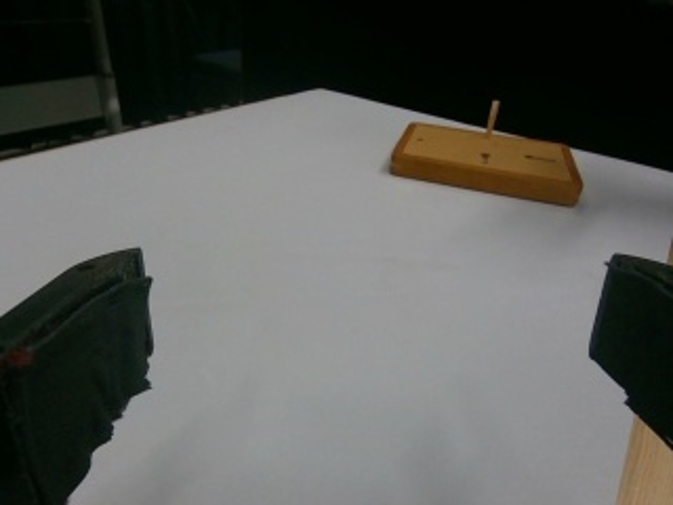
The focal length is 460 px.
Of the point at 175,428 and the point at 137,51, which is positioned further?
the point at 137,51

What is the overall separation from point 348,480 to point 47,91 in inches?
73.13

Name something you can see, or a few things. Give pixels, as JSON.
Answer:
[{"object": "thin upright peg", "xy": [493, 116]}]

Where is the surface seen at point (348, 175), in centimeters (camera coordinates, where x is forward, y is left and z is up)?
(43.4, -1.1, 7.3)

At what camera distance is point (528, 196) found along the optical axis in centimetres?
41.2

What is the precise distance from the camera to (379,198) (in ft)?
1.29

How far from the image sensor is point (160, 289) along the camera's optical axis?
26.8 centimetres

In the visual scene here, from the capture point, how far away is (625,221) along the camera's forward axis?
39.1 centimetres

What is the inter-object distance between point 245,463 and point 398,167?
1.047 ft

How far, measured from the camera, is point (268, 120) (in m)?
0.56

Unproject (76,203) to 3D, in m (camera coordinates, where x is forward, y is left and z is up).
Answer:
(0.350, 0.202, 0.038)

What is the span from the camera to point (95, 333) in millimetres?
68

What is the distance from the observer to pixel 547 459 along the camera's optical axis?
190 millimetres

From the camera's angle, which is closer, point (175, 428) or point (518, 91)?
point (175, 428)

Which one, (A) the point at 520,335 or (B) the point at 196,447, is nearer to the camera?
(B) the point at 196,447

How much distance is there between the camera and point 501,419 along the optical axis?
206 millimetres

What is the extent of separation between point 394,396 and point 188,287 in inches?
5.40

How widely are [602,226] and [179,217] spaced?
340 millimetres
